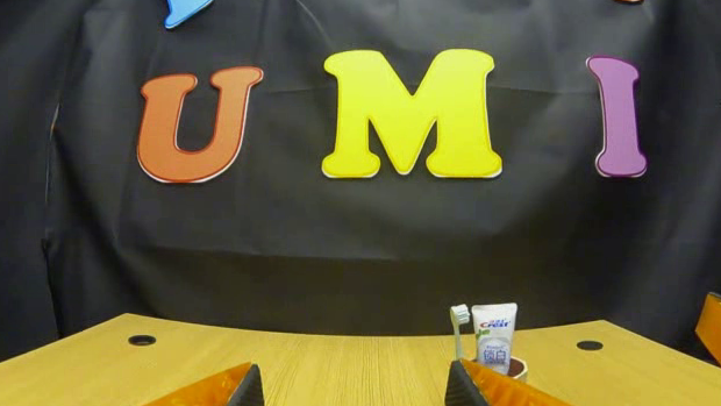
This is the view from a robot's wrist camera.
Compute the depth of point (302, 201) in camera coordinates. Answer in a sentence.
The depth is 511mm.
Compute the depth of point (157, 204) in camera coordinates. Answer in a sentence.
The depth is 521mm.
Compute the depth of point (583, 70) in camera coordinates. Answer in a sentence.
The depth is 447mm.
Compute the depth of point (635, 14) in camera coordinates. Answer in a sentence.
The depth is 418mm.
